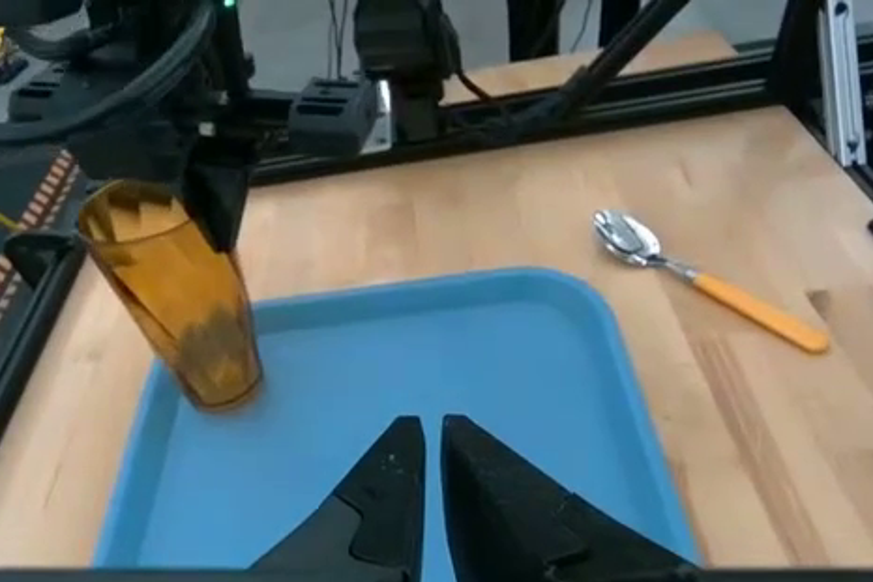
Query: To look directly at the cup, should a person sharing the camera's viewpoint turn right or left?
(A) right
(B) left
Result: B
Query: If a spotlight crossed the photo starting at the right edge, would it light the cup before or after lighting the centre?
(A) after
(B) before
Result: A
